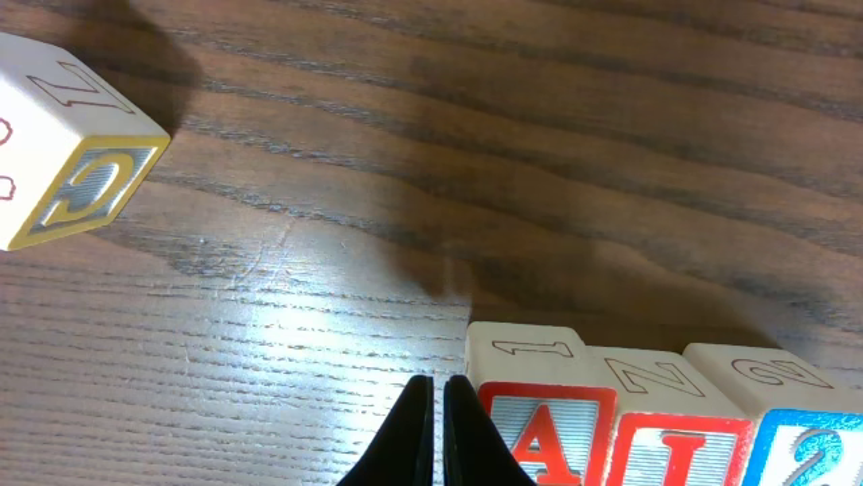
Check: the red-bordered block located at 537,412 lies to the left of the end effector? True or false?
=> False.
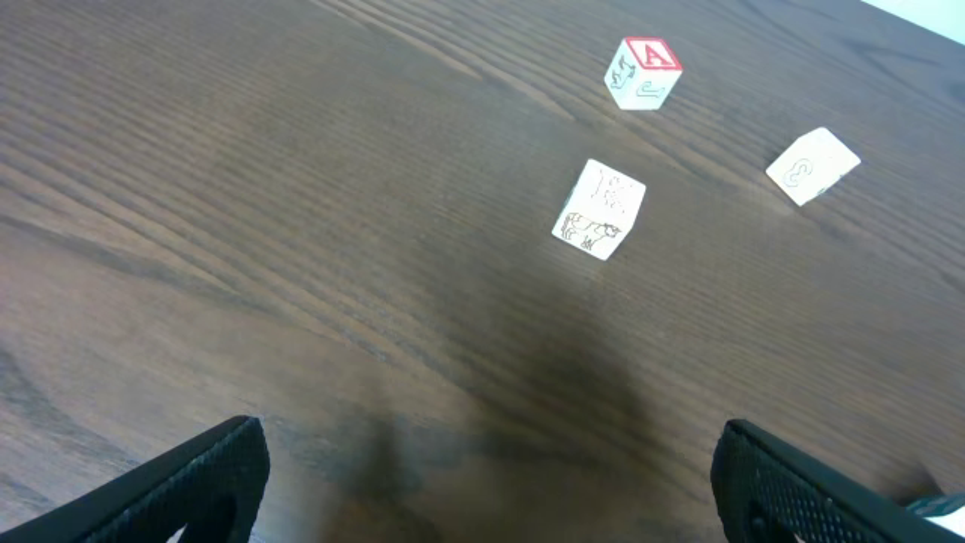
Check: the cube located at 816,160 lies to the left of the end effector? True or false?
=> False.
